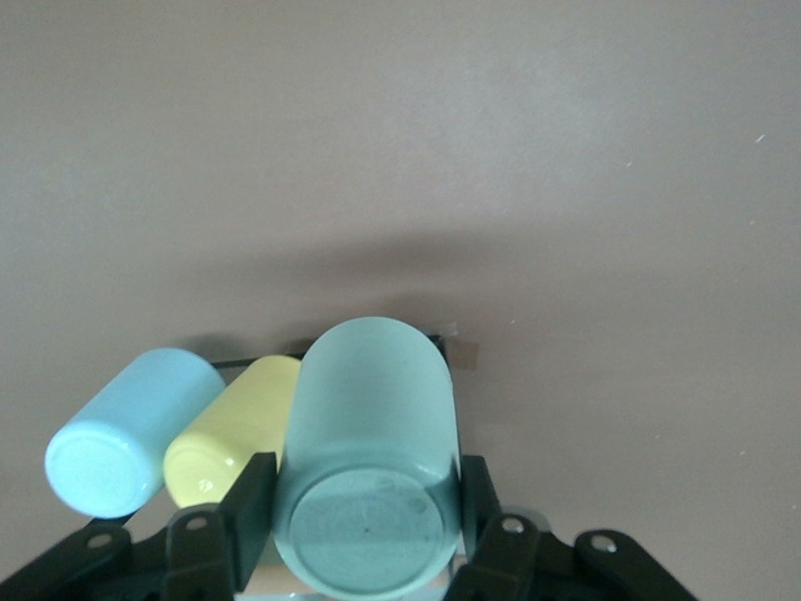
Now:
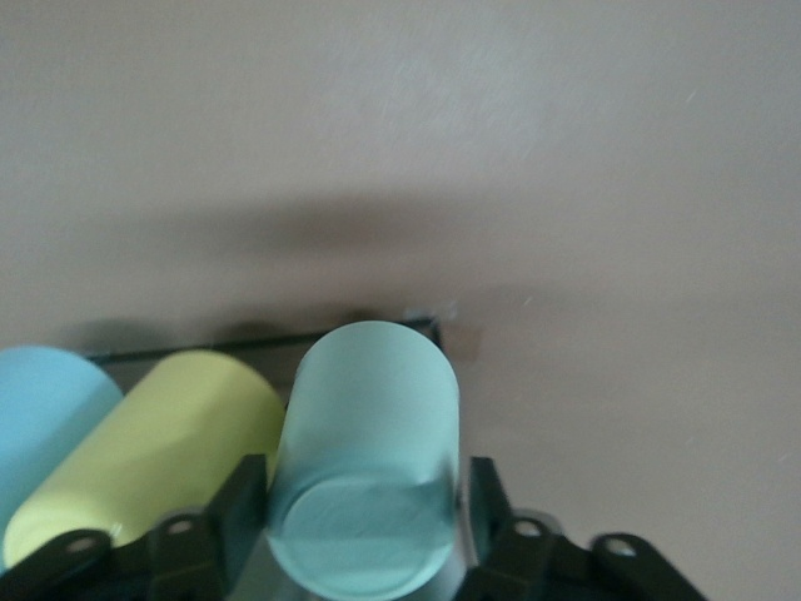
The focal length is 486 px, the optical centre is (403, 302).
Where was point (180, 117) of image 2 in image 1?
[257, 185]
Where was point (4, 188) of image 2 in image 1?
[135, 236]
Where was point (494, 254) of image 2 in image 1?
[487, 285]
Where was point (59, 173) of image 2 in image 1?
[172, 225]
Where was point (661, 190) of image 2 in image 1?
[618, 236]
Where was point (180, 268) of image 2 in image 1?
[252, 293]
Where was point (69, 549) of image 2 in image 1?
on the gripper
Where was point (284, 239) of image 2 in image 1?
[328, 273]
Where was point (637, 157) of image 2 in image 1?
[597, 210]
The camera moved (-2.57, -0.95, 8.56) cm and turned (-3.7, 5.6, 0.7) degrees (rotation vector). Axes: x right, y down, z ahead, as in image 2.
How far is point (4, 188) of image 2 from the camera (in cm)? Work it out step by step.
Same point in image 1: (135, 236)
Lens distortion: small
Without the rotation = (135, 236) rotated by (3.7, -5.6, -0.7) degrees = (65, 202)
Parallax in x = 65 − 4 = 61 px
Pixels from centre = 65 − 403 = -338 px
Depth = (focal length × move right − pixels from centre × move ahead) / parallax = (486 × (-2.57) − (-338) × 8.56) / 61 = (-1249.02 − (-2893.28)) / 61 = 1644.26 / 61 = 27.0 cm
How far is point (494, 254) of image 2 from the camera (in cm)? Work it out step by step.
Same point in image 1: (487, 285)
Lens distortion: small
Without the rotation = (487, 285) rotated by (3.7, -5.6, -0.7) degrees = (439, 253)
Parallax in x = 439 − 494 = -55 px
Pixels from centre = 439 − 403 = 36 px
Depth = (focal length × move right − pixels from centre × move ahead) / parallax = (486 × (-2.57) − 36 × 8.56) / (-55) = (-1249.02 − 308.16) / (-55) = -1557.18 / (-55) = 28.3 cm
